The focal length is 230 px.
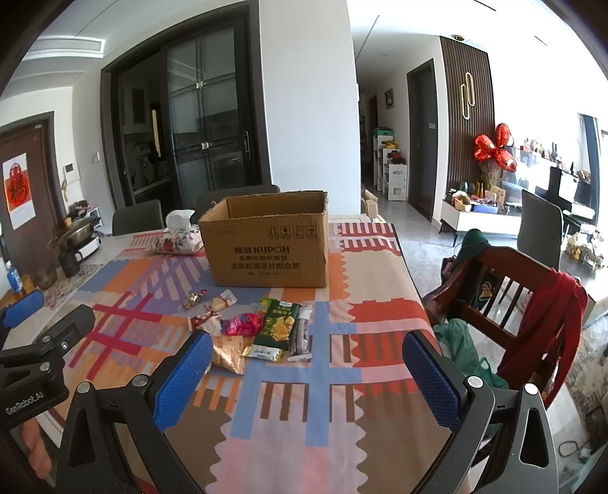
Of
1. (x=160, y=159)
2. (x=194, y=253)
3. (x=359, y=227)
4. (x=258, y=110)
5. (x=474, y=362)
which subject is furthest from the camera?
(x=160, y=159)

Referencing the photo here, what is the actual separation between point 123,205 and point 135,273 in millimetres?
1751

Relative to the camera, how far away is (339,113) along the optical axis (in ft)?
4.08

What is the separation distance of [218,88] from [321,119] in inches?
31.29

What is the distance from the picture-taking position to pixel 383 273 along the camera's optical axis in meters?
0.46

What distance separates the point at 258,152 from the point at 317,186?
0.45 metres

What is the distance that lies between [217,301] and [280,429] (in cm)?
26.3

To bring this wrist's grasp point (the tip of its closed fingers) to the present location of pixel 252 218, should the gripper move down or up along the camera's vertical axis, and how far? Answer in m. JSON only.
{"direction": "up", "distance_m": 0.107}

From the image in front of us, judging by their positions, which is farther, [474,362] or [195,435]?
[474,362]

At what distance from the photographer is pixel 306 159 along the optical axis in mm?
1401

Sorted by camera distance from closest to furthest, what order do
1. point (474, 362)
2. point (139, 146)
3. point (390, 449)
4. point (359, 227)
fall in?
point (390, 449)
point (474, 362)
point (359, 227)
point (139, 146)

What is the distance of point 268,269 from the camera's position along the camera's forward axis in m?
0.42

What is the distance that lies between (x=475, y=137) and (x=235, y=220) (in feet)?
8.66

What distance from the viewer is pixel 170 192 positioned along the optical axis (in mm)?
2473

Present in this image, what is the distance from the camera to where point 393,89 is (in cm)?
301.0

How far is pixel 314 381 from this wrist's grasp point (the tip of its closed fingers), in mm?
178

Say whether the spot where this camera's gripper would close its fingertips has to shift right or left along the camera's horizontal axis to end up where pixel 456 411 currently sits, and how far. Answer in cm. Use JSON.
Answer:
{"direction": "right", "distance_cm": 4.7}

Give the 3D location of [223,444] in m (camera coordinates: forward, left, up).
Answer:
(0.190, 0.094, -0.203)

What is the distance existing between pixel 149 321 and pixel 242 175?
1417 millimetres

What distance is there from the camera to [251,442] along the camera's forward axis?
7.66 inches

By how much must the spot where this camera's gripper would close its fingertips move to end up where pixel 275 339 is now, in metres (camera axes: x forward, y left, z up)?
(0.191, 0.047, -0.074)

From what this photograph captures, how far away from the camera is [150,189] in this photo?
6.832ft

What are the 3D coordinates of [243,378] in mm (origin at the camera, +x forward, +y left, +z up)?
(272, 85, -153)

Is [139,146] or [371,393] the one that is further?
[139,146]

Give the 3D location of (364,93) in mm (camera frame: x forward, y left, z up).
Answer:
(4077, -1250, 3692)

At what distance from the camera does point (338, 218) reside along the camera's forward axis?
0.78 meters

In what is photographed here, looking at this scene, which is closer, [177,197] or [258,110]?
[258,110]
